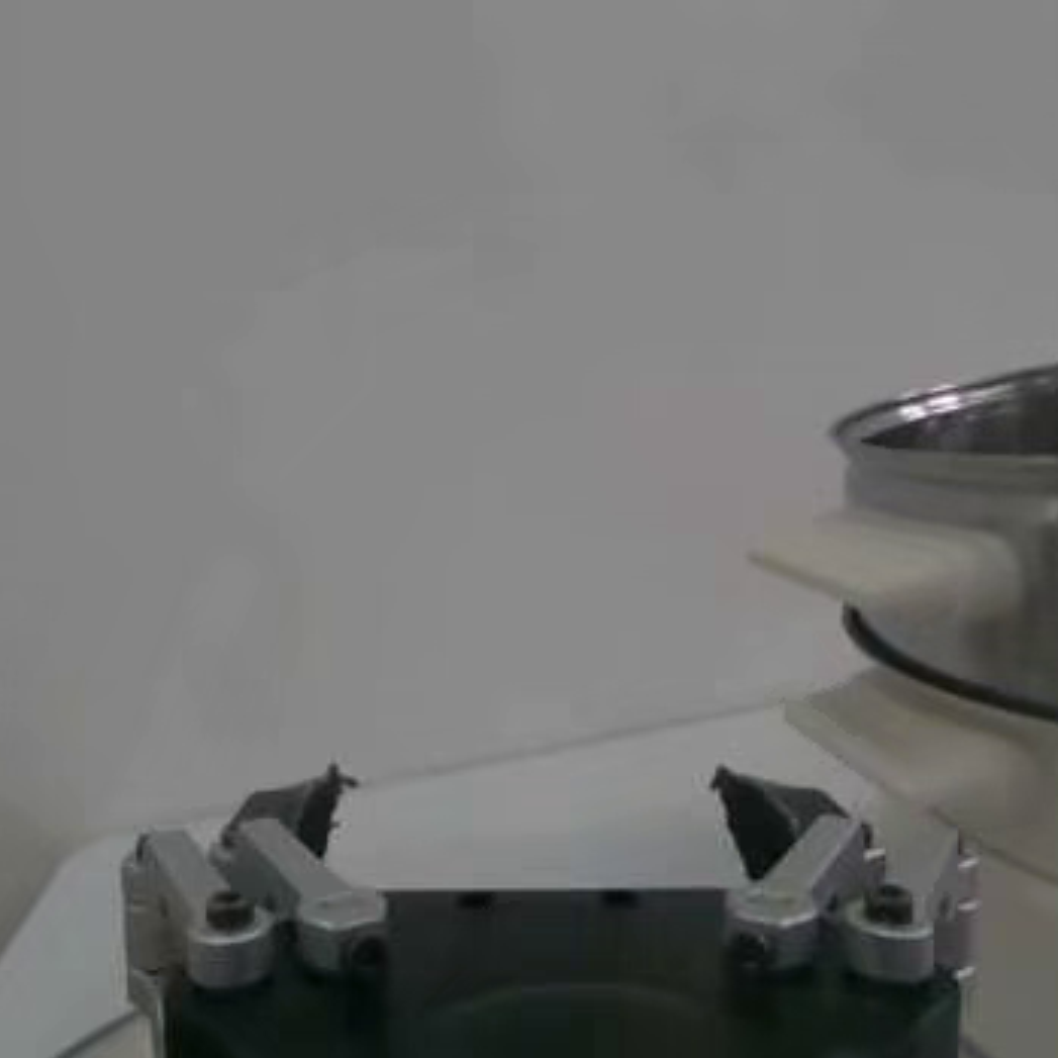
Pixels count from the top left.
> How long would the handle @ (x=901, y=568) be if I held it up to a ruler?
Around 8.2 centimetres
